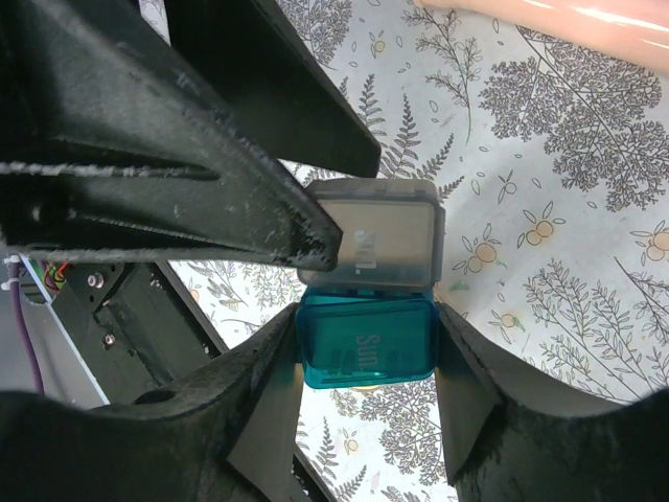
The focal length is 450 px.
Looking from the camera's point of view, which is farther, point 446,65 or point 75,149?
point 446,65

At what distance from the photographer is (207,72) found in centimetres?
15.8

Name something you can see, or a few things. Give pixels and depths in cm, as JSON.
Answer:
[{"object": "teal-and-grey box", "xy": [368, 361], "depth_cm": 12.4}, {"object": "peach cylinder", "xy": [635, 37], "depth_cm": 21.3}]

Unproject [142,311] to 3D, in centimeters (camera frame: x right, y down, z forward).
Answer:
(-16.5, 5.2, 40.5)

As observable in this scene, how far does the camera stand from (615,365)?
238 millimetres

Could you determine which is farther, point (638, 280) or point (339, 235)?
point (638, 280)

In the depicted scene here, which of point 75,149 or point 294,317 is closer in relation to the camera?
point 75,149

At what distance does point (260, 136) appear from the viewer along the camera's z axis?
0.542 feet

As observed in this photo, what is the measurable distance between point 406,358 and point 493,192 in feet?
0.580

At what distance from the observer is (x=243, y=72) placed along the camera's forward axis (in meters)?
0.154

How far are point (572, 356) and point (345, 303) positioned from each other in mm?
189

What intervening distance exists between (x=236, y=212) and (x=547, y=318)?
0.212 m

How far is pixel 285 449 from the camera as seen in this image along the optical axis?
11.1cm

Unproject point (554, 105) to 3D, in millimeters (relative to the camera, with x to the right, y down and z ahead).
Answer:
(128, -85, 253)

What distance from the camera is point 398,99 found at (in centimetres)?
29.8

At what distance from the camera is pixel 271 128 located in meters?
0.162

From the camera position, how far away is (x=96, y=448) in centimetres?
4.4

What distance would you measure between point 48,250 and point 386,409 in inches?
9.39
